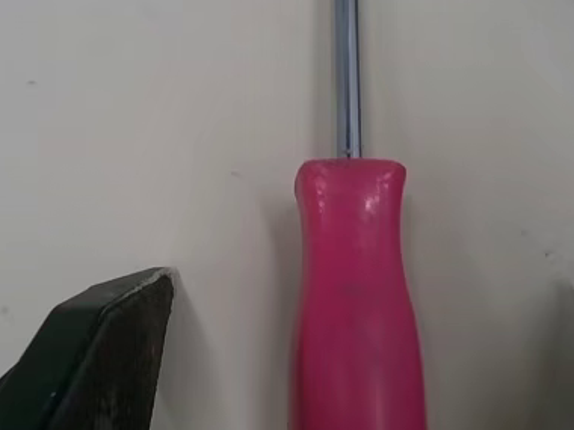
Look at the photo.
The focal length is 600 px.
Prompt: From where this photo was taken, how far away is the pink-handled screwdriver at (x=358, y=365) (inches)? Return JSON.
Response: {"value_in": 3.3}

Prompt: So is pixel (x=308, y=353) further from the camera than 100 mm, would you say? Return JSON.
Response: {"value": false}

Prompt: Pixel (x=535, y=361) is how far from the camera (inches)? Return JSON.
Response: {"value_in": 3.8}

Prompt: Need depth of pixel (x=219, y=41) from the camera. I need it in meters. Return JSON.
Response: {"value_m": 0.118}

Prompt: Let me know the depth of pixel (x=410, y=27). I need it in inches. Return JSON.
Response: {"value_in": 4.6}

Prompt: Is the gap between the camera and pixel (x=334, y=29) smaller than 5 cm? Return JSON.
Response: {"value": false}

